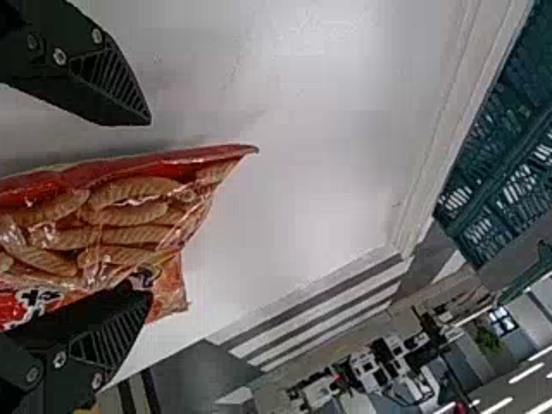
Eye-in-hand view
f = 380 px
[request] please estimate depth for the spot at (409, 235)
Give it in m. Digits only.
[reply] 0.538
[request] is the camera less than 3 meters away from the spot at (319, 313)
Yes or no?
[reply] no
[request] Which is the far one, the spot at (282, 68) or the spot at (489, 190)?
[reply] spot at (489, 190)
[request] Can you tell how far the spot at (323, 290) is from the camera (m)? Digits only.
[reply] 3.607
[request] What distance separates the spot at (282, 68) from the spot at (489, 190) (m)? Digits only.
[reply] 0.273
